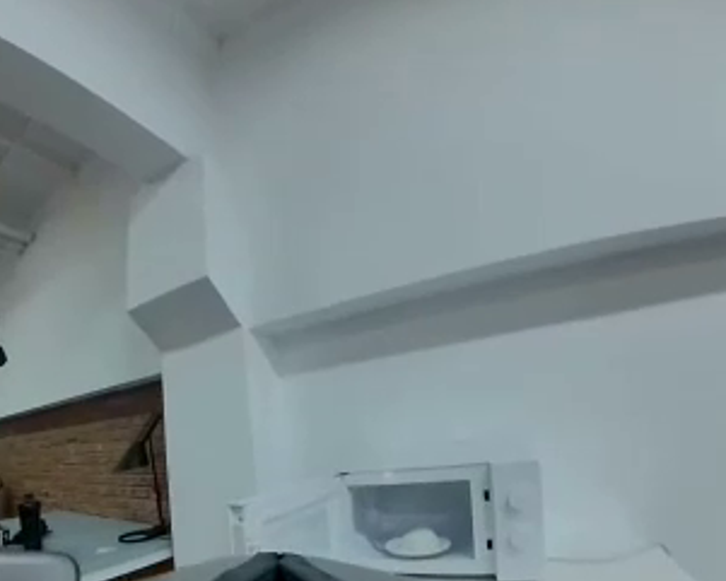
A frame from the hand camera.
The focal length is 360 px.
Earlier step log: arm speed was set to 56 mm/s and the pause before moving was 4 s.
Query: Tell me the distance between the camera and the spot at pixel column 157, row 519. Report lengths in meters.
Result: 1.246
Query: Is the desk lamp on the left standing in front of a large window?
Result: No, the lamp stands in front of a brick wall.
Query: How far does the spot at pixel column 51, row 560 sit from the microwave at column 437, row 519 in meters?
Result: 0.908
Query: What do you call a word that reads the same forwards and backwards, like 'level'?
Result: A word that reads the same in both directions is called a palindrome.
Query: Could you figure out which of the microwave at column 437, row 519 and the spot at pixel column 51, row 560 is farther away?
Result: microwave at column 437, row 519
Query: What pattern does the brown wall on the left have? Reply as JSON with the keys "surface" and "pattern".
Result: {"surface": "brown wall", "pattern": "brick"}
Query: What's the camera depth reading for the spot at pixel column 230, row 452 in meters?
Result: 1.015
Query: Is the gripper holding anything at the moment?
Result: No, nothing can be seen in the gripper.
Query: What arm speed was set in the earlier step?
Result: The arm speed was set to 56 mm/s.
